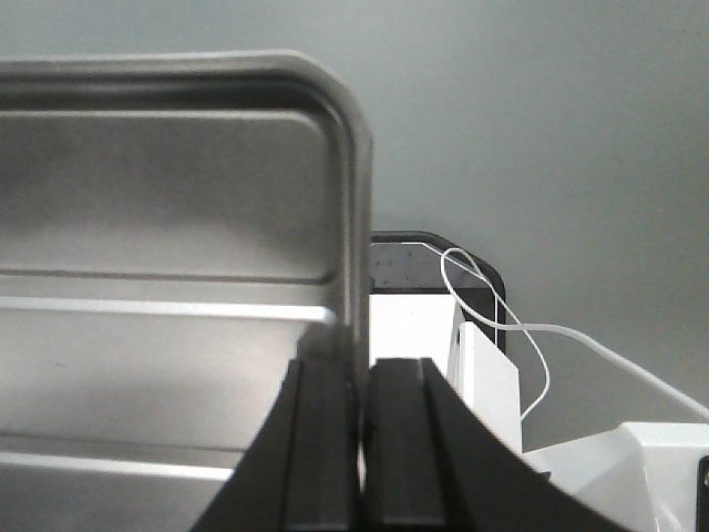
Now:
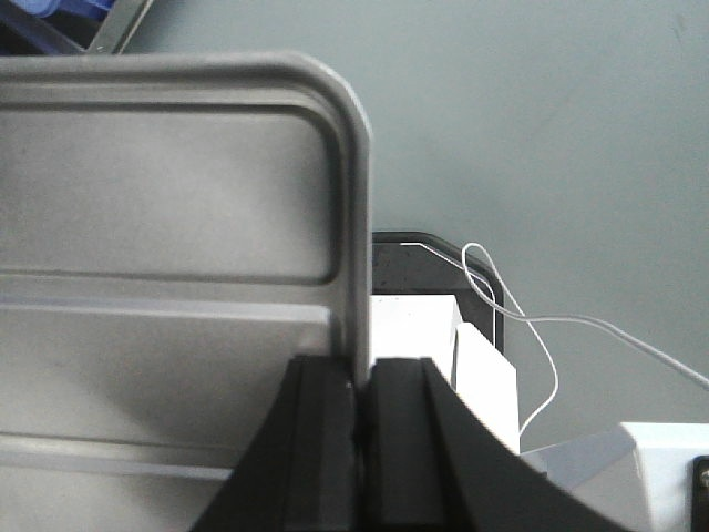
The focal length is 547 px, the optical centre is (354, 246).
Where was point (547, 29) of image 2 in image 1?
[550, 28]
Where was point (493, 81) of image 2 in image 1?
[495, 80]
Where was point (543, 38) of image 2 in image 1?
[545, 37]
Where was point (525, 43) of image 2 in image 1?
[527, 42]
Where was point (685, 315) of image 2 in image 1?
[687, 315]
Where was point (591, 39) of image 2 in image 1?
[593, 38]
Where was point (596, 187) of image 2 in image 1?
[599, 187]
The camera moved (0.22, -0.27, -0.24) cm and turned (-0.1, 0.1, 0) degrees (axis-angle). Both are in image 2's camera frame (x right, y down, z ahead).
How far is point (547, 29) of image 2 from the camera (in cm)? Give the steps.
In image 1: (550, 28)
Lens distortion: small
With the camera's turn undone = (550, 28) rotated by (0.1, -0.1, 0) degrees = (549, 27)
Shift in x = 549 - 547 = 2 px, too small to triangulate
Depth by eye ≈ 91.0 cm
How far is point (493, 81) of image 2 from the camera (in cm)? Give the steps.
In image 1: (495, 80)
Lens distortion: small
With the camera's turn undone = (495, 80) rotated by (0.1, -0.1, 0) degrees = (494, 79)
Shift in y = 79 - 81 = -2 px, too small to triangulate
Depth by eye ≈ 92.6 cm
